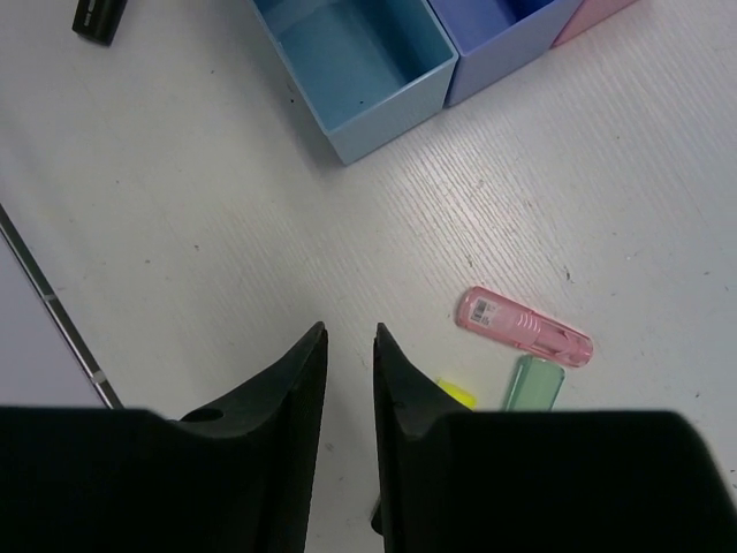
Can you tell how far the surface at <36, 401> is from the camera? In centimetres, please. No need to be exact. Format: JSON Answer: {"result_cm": 30}
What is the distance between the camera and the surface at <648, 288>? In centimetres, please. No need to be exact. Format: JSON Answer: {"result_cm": 28}
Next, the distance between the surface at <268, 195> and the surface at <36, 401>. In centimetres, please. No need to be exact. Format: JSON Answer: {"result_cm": 21}
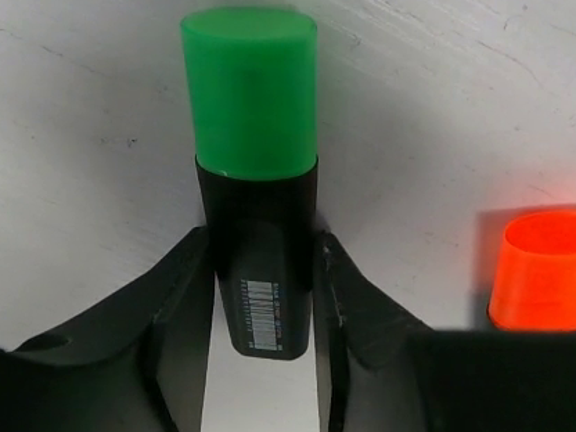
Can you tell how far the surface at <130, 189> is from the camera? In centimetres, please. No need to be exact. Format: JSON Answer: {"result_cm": 14}
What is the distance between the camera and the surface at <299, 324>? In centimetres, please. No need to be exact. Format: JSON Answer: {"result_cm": 16}
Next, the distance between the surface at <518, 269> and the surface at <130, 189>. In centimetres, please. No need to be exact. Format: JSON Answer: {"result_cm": 10}
